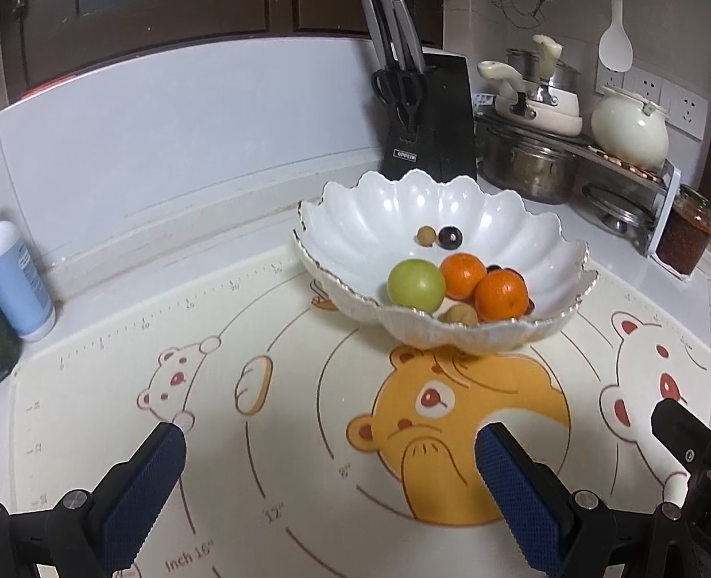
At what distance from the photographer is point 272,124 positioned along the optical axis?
1.407ft

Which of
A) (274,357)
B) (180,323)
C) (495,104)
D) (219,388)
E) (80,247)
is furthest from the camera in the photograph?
(495,104)

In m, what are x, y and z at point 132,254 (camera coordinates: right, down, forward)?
(-0.268, -0.048, 0.367)

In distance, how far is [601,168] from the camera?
59.2 cm

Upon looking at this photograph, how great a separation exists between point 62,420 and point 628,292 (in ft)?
2.075

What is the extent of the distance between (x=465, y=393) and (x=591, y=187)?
570 millimetres

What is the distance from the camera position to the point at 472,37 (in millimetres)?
566

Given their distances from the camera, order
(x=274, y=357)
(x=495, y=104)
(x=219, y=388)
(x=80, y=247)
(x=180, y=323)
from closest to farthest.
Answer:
(x=219, y=388)
(x=274, y=357)
(x=180, y=323)
(x=80, y=247)
(x=495, y=104)

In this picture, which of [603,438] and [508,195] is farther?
[508,195]

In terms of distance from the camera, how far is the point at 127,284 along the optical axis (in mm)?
347

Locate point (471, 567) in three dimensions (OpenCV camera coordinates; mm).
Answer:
(69, 151, 142)

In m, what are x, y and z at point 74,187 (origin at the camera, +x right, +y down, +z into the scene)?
(-0.310, -0.125, 0.293)

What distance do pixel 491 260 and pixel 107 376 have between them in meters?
0.407

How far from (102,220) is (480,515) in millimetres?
463

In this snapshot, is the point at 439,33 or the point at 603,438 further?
the point at 439,33

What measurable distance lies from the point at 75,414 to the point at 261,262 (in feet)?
0.811

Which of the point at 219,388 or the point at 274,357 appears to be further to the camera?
the point at 274,357

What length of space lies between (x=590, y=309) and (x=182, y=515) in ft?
1.380

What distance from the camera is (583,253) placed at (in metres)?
0.294

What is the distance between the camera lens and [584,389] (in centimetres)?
24.5

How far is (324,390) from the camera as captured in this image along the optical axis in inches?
9.61

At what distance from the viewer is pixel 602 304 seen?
1.120 feet

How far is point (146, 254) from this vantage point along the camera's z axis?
0.378m
